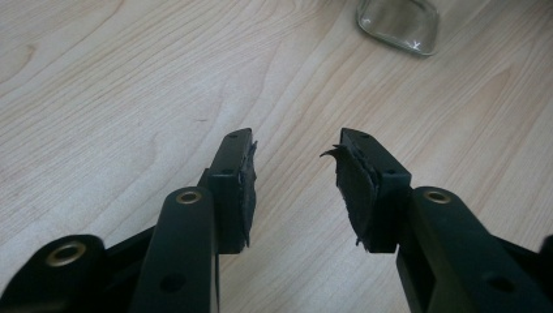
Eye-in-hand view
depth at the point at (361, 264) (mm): 160
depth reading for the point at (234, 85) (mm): 188
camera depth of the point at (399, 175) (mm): 77
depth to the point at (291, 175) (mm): 173
